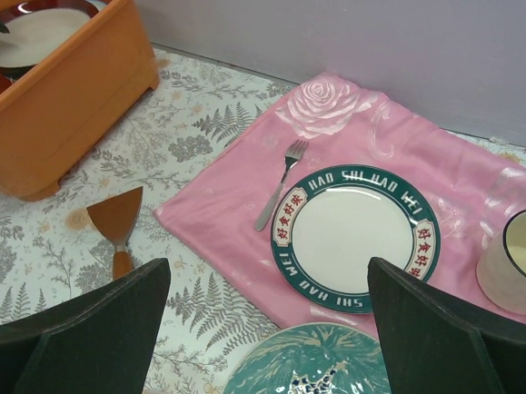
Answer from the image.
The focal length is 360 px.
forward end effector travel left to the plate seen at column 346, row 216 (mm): 218
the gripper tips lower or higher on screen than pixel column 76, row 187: lower
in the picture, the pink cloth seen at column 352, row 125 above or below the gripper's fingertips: above
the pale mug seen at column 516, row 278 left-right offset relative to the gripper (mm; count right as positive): 229
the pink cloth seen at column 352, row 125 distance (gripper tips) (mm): 423
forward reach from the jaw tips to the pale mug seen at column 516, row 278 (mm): 90
